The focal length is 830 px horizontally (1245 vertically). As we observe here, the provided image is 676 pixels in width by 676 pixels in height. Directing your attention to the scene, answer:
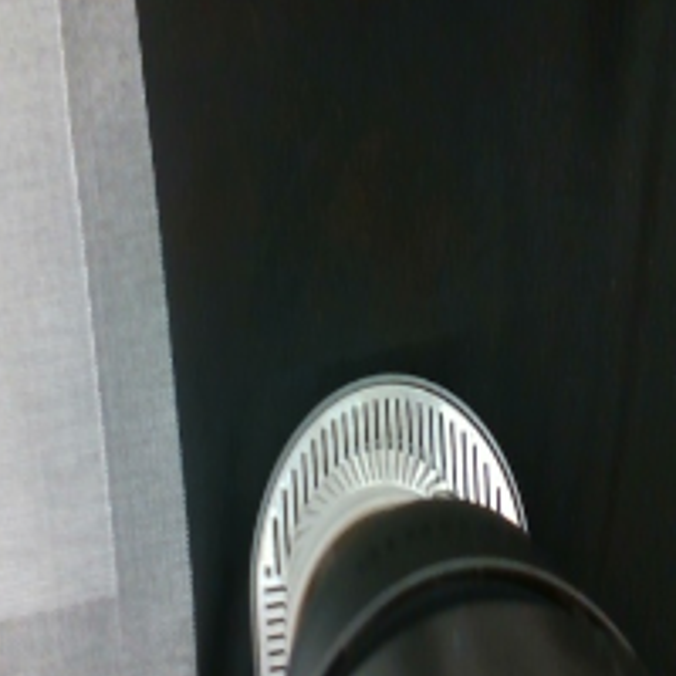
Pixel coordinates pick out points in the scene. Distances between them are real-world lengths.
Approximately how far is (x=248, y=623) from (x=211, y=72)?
20.5 cm

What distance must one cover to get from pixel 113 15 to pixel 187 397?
0.477 ft

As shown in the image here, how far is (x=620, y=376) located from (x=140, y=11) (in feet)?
0.976

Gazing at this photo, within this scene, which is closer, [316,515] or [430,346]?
[316,515]

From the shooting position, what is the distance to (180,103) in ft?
1.508

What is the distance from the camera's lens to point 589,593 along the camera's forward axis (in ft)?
1.526

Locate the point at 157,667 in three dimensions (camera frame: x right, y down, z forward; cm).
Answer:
(-10.1, 12.2, 46.4)

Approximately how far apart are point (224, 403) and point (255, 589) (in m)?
0.071

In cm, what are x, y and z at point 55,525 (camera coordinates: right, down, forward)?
(-15.7, 6.9, 46.3)

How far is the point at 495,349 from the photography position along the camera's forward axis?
46.4cm

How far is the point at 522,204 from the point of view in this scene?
0.463m

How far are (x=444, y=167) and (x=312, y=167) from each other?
0.241 ft

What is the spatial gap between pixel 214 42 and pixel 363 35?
82mm

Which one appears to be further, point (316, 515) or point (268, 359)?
point (268, 359)

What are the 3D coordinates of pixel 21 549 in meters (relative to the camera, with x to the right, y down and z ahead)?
(-0.175, 0.078, 0.463)

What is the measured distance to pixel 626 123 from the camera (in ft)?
1.521

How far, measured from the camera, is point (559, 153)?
0.463m

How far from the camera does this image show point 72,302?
1.514ft

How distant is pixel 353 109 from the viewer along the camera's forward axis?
461 millimetres

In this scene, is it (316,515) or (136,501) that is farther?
(136,501)

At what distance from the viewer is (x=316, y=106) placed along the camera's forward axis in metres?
0.461
